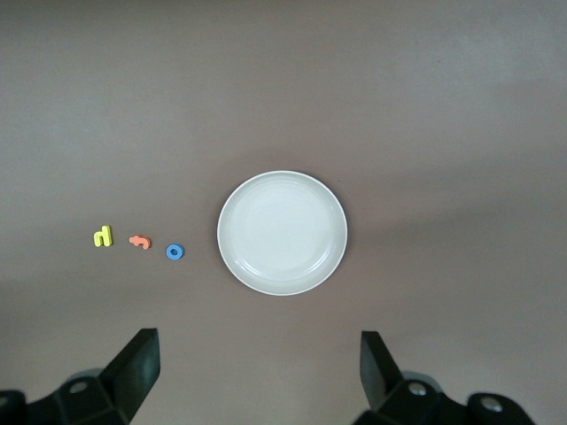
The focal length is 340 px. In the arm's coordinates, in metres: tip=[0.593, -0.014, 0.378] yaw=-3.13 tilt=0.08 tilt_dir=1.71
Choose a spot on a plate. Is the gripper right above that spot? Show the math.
Plate: at (282, 221)
Going straight down, the gripper lands at: (273, 205)
Gap right in the image ≈ 0.013 m
Gap up in the image ≈ -0.026 m
Image right, in the arm's axes = (cos(yaw), sin(yaw)) = (cos(-3.13), sin(-3.13)) = (-1.000, -0.012)
Image up, in the arm's axes = (-sin(yaw), cos(yaw)) = (0.012, -1.000)
Move = gap right × image right + gap up × image up = 0.013 × (-1.000, -0.012) + (-0.026) × (0.012, -1.000) = (-0.013, 0.026) m
Target = tip + move = (0.593, -0.014) + (-0.013, 0.026) = (0.580, 0.012) m
Distance to move = √((-0.013)² + 0.026²) = 0.029 m
Lined up (within 0.02 m)? 0.029 ≥ 0.02, so no
